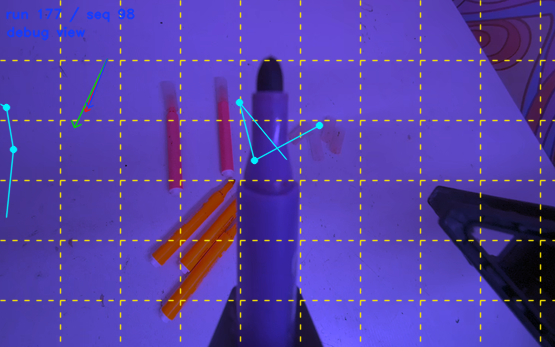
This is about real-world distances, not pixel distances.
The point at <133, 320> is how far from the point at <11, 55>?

12.8 in

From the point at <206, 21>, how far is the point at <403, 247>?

17.0 in

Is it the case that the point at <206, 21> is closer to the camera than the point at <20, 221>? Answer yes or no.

No

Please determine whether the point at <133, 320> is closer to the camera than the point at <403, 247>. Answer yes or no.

Yes

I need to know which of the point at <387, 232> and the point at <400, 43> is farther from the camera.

The point at <400, 43>

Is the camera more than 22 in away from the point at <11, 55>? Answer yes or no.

No

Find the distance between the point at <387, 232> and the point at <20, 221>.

17.0 in

